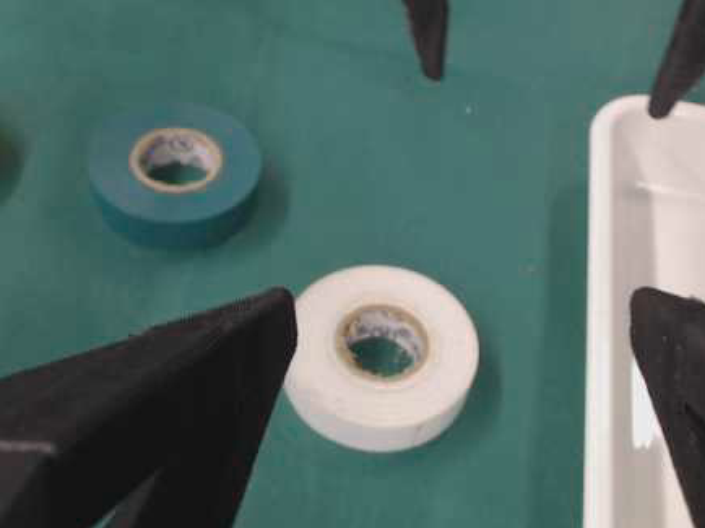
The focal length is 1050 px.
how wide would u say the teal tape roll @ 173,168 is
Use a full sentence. From the image, the width of the teal tape roll @ 173,168 is estimated at 2.6 inches.
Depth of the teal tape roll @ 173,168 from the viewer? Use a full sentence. The teal tape roll @ 173,168 lies at roughly 18.0 inches from the camera.
